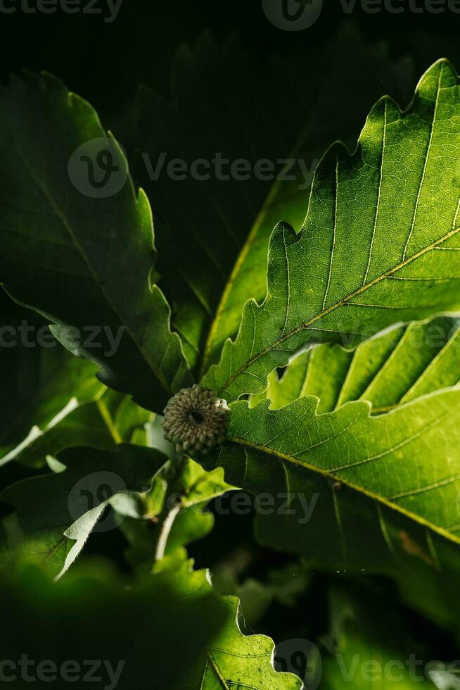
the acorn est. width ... 1.8 cm
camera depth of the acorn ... 27.4 cm
